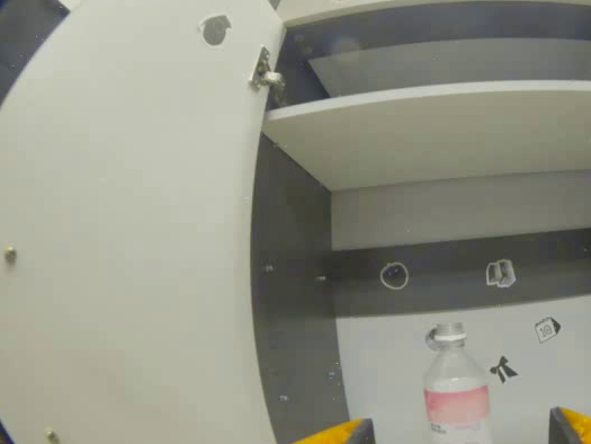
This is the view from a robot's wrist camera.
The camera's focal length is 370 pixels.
the spot at (358, 121) camera range: 40.4 centimetres
nearer the camera, the spot at (352, 169) or the spot at (531, 122): The spot at (531, 122)
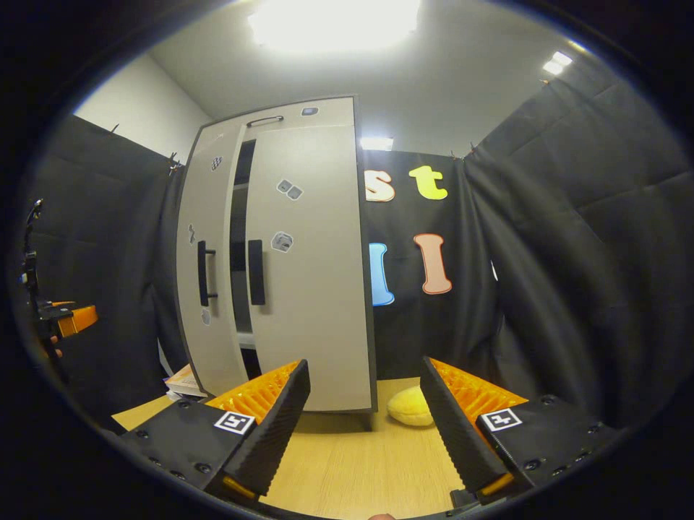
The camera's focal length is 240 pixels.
the spot at (335, 422) camera range: 55.0 centimetres
nearer the camera, the spot at (483, 218) or the spot at (369, 97): The spot at (483, 218)
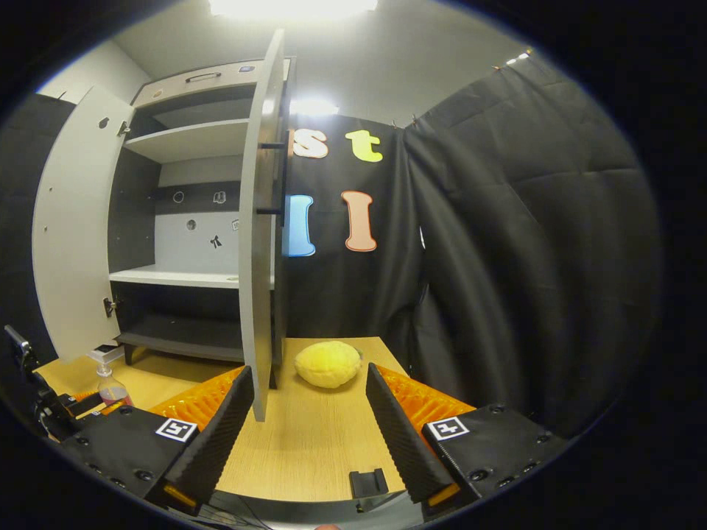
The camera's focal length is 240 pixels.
the spot at (450, 118) camera range: 88.7 centimetres
nearer the camera, the spot at (175, 182) or the spot at (255, 130): The spot at (255, 130)
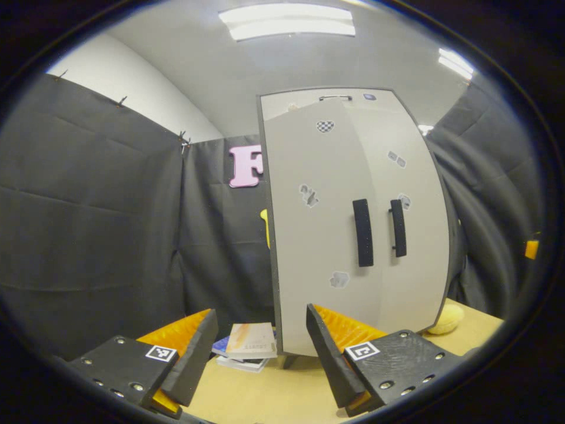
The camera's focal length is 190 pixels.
the spot at (112, 261) camera range: 54.0 centimetres
nearer the camera, the spot at (211, 242) or the spot at (155, 87): The spot at (211, 242)
